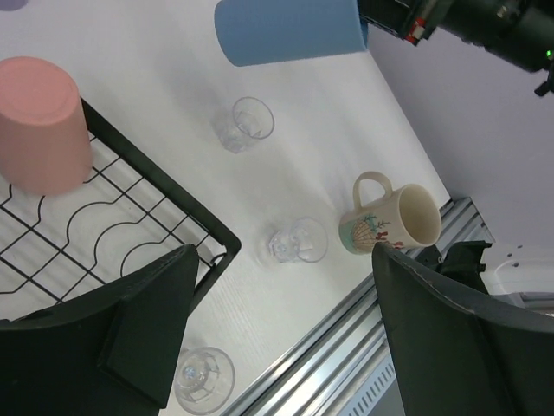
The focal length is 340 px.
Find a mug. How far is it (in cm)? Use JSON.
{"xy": [396, 211], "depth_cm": 46.4}
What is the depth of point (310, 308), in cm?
51.1
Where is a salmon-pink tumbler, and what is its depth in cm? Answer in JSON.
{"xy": [45, 143], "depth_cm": 27.5}
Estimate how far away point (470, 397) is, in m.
0.071
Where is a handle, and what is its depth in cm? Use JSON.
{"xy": [376, 177], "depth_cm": 49.1}
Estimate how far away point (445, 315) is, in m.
0.080
